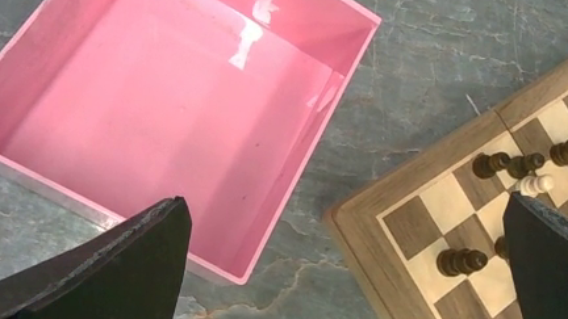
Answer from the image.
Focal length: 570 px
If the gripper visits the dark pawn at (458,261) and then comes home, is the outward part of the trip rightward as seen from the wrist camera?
yes

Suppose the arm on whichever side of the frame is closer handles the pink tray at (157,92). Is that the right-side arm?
no

